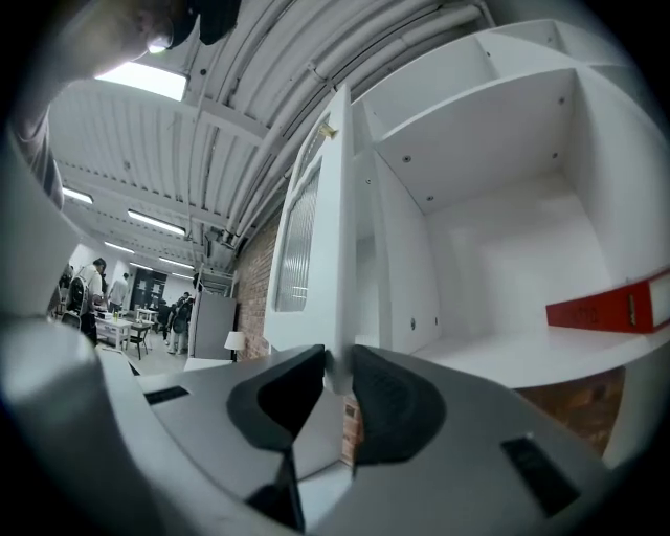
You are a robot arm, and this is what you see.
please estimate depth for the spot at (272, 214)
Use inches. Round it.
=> 72 inches
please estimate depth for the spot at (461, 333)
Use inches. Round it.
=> 10 inches
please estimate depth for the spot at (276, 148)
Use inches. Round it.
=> 47 inches
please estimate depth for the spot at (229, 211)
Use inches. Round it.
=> 93 inches
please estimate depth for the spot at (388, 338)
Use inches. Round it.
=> 5 inches
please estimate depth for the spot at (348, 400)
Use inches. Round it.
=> 18 inches
